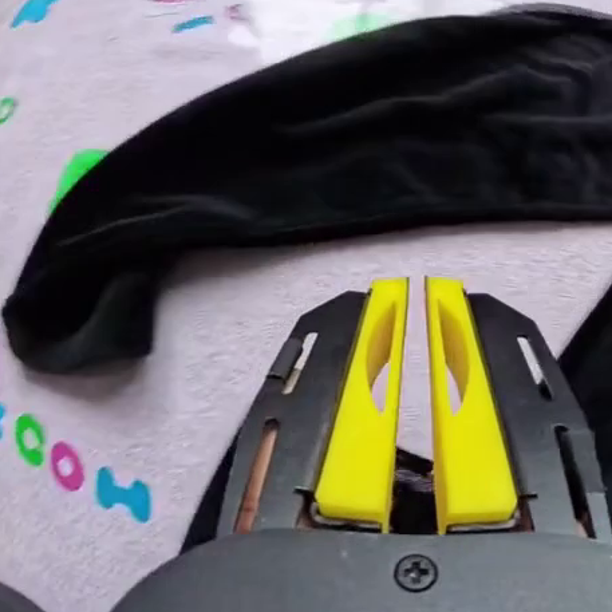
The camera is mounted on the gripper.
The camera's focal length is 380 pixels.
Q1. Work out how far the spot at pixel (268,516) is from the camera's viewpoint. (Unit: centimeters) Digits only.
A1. 6.5

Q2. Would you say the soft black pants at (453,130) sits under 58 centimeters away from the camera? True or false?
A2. true

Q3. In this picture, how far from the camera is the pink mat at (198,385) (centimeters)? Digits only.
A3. 23.5

